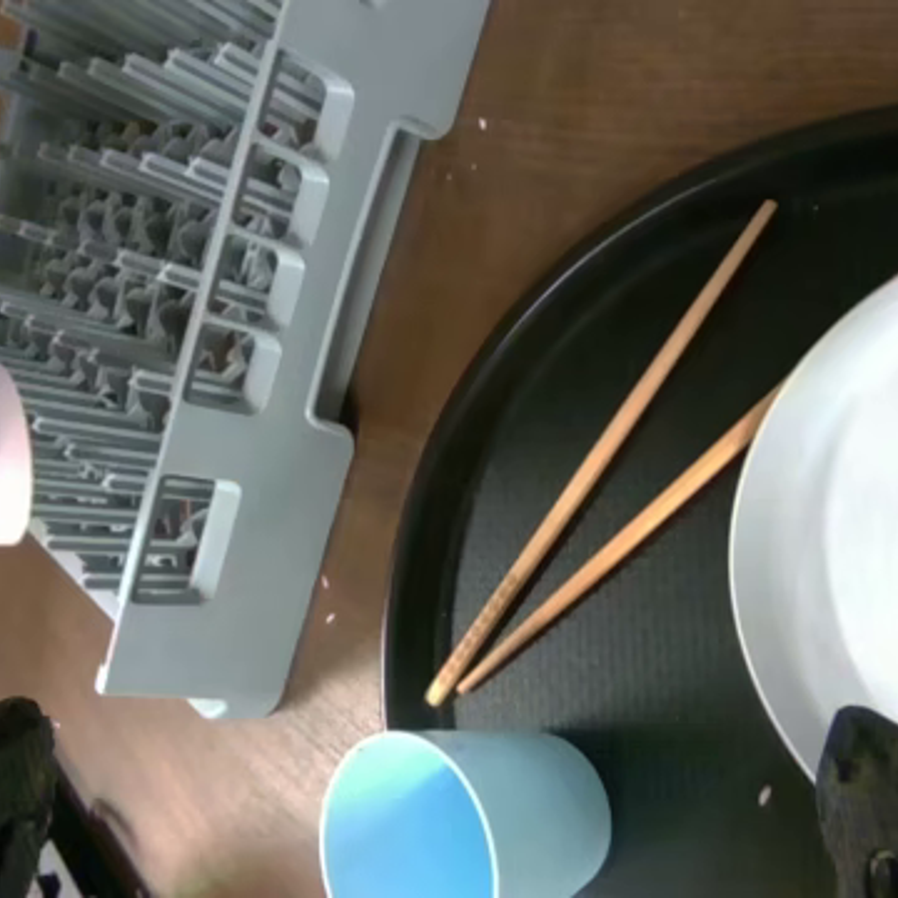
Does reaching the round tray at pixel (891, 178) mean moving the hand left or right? Right
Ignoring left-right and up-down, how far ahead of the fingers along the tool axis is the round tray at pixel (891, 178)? About 19.9 centimetres
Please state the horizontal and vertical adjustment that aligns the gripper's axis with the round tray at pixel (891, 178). Right 14.6 centimetres / up 4.3 centimetres
